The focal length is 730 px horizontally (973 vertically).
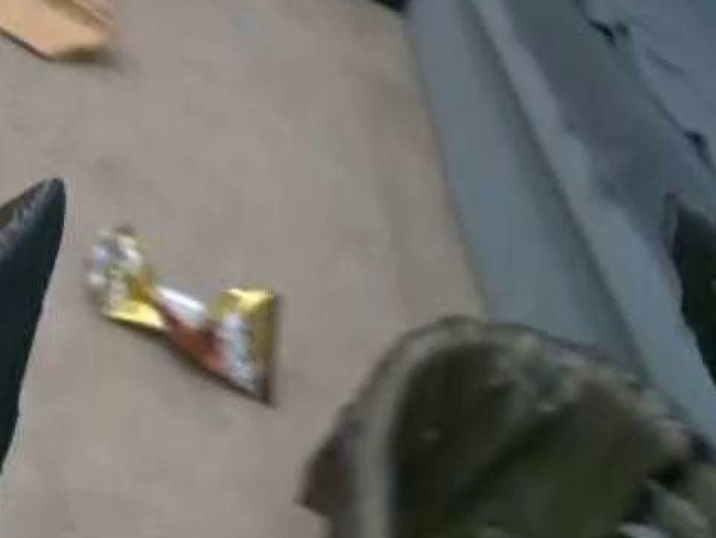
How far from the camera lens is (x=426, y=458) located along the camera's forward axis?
0.425 m

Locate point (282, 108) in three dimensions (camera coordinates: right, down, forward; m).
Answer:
(-0.111, -0.175, 1.044)

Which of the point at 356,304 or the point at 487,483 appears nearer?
the point at 487,483

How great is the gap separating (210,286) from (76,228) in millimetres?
142

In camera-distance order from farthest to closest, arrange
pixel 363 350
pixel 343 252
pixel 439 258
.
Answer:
pixel 439 258 > pixel 343 252 > pixel 363 350

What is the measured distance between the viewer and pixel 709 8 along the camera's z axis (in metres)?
1.179

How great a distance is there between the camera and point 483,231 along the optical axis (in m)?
0.972

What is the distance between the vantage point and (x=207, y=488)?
23.42 inches

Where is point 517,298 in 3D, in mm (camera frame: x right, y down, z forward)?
(179, 24, 864)

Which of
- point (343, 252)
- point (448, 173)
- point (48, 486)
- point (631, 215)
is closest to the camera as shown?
point (48, 486)

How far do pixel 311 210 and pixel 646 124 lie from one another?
39.1 centimetres

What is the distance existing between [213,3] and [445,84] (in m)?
0.392

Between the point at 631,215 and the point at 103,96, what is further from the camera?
the point at 103,96

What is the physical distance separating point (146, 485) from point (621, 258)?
0.440m

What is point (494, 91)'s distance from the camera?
3.345 feet

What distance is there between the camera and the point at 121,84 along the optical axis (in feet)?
2.928

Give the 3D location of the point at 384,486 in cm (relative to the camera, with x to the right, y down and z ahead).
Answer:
(1.0, 6.6, 30.8)

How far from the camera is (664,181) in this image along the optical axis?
26.08 inches

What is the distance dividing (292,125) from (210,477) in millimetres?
510

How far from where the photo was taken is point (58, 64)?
0.855 meters

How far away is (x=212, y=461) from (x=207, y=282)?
0.177 m

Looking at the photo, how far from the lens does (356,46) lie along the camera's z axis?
1.314 metres

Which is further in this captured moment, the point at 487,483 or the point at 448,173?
the point at 448,173
